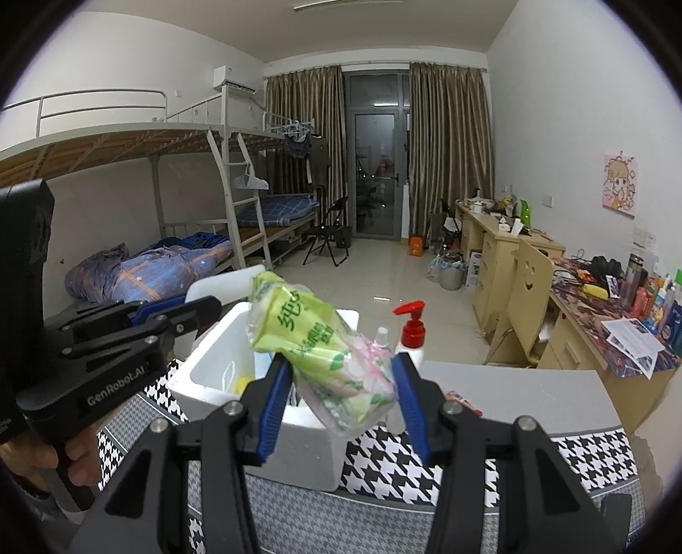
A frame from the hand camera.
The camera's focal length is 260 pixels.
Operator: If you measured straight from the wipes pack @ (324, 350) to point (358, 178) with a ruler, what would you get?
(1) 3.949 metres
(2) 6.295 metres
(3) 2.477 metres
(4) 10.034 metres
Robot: 1
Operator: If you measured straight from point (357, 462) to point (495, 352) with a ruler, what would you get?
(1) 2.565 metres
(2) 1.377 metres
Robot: 2
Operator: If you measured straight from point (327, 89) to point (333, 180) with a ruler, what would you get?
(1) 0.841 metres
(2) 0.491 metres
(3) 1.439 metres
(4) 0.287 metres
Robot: 3
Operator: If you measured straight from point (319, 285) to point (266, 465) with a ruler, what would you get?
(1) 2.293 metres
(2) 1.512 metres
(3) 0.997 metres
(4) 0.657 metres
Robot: 1
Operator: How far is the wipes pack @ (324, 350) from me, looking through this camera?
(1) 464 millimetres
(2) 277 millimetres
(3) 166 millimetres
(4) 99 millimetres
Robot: 4
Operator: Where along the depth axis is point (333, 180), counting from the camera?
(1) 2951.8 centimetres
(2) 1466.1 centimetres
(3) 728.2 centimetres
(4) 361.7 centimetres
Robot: 4
